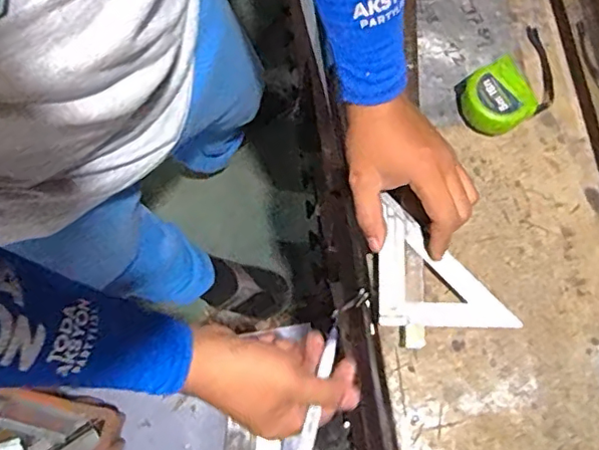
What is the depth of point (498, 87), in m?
0.568
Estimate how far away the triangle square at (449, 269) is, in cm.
52.8
